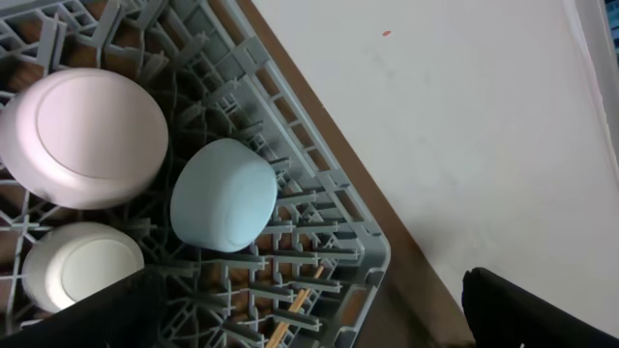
Please report the distance between the lens and pixel (162, 28). I'd say 0.367 m.
Please report the distance between the lens and pixel (203, 74). I'd say 0.399 m.
Please report the distance between the lens and pixel (14, 227). I'd say 0.253 m.
Please report the distance between the lens and pixel (307, 191). I'd say 0.471 m.
Please report the distance between the lens and pixel (456, 119). I'd say 0.474 m.
Please report the distance between the lens and pixel (81, 264). I'd say 0.209 m.
Depth to pixel (602, 323), please. I'd say 0.620 m.
